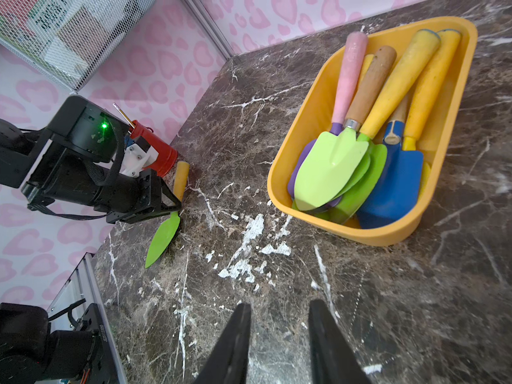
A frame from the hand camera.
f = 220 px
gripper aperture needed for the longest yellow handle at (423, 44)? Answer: It measures about 2.3 cm.
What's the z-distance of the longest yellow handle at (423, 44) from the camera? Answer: I'd estimate 20.5 cm.
